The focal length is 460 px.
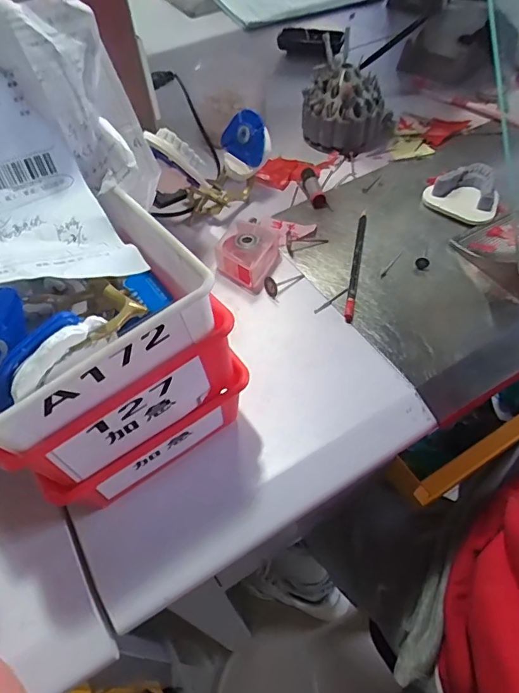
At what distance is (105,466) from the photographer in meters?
0.297

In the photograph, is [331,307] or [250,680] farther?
[250,680]

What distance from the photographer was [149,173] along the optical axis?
37.6cm

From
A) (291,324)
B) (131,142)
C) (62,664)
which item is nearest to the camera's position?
(62,664)

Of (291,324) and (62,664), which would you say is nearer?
(62,664)

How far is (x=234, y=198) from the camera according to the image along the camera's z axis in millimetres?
560

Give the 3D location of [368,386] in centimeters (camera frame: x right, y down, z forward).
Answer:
(9.5, 3.5, 40.5)

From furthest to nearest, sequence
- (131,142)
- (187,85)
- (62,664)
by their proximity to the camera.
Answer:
(187,85)
(131,142)
(62,664)

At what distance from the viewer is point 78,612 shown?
30.9cm

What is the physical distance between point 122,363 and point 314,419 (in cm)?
18.8

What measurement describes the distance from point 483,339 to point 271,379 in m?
0.201

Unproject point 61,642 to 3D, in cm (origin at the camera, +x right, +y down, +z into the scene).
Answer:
(-12.7, 19.0, 29.7)

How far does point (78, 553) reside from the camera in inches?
12.96

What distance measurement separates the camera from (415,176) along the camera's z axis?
1.900 feet

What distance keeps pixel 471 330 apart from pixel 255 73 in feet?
1.662

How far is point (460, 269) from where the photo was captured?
0.472m

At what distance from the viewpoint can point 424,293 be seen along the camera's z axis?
459 millimetres

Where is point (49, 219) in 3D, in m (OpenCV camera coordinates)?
(-0.144, -0.087, 0.317)

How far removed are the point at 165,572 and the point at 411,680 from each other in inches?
12.80

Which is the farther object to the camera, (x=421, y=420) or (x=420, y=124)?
(x=420, y=124)

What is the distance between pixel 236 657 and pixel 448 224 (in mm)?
913

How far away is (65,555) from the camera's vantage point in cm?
32.9

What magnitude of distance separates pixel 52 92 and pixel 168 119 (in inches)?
12.82
